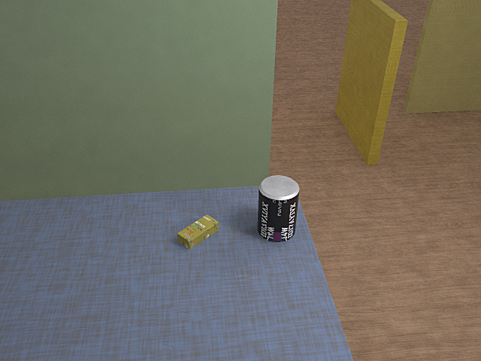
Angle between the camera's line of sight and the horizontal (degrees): 36
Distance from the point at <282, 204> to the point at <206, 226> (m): 0.161
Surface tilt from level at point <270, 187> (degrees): 0
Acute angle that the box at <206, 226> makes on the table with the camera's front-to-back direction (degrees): 43
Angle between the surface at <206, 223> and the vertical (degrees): 89
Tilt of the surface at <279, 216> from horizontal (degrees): 90
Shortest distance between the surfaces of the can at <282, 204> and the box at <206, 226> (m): 0.075
